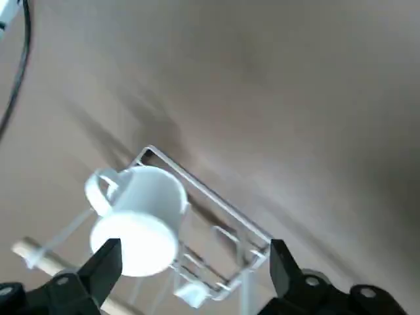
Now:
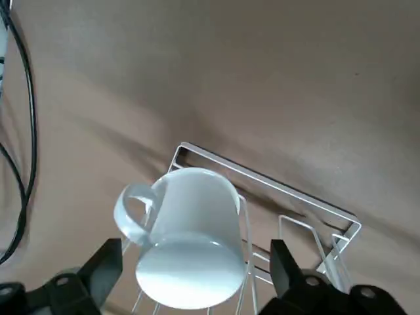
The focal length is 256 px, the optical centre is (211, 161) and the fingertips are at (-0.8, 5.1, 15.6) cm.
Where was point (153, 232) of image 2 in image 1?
[114, 207]
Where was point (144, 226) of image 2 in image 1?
[109, 200]
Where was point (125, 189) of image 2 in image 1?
[99, 170]
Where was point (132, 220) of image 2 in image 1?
[101, 193]
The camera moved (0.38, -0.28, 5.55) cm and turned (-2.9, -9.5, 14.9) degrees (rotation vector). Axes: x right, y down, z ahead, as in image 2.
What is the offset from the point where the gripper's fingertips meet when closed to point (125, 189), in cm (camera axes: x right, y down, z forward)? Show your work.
Same point in image 1: (99, 170)
Lens distortion: small
With the camera's turn undone = (99, 170) rotated by (2.9, 9.5, -14.9) degrees = (150, 179)
Shift in x = 150 − 125 = 25 px
Pixels from centre = 150 − 211 = -61 px
Depth = (focal length × move right − pixels from centre × move ahead) ÷ shift = (256 × 0.38 − (-61) × 5.55) ÷ 25 = (97.28 − (-338.55)) ÷ 25 = 435.83 ÷ 25 = 17.4 cm
Right of the camera = (x − centre x) × depth ÷ focal length = (125 − 211) × 17.4 ÷ 256 = -5.8 cm
Down from the camera = (y − centre y) × depth ÷ focal length = (189 − 161) × 17.4 ÷ 256 = 1.9 cm
From the fingertips = (right, down, depth) − fingertips = (-5.8, 1.9, 17.4) − (-0.8, 5.1, 15.6) = (-5.0, -3.2, 1.8) cm
Would closing now pinch that exact spot? no
